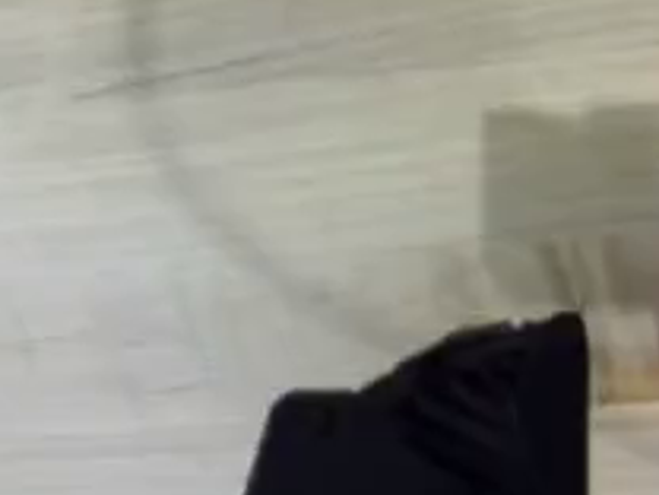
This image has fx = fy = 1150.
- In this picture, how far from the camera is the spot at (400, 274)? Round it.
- 12in
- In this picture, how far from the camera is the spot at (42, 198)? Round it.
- 13in
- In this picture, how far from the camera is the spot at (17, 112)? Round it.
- 13in
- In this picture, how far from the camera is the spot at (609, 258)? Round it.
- 11in
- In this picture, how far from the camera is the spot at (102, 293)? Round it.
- 13in
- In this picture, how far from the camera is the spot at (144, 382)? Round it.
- 13in
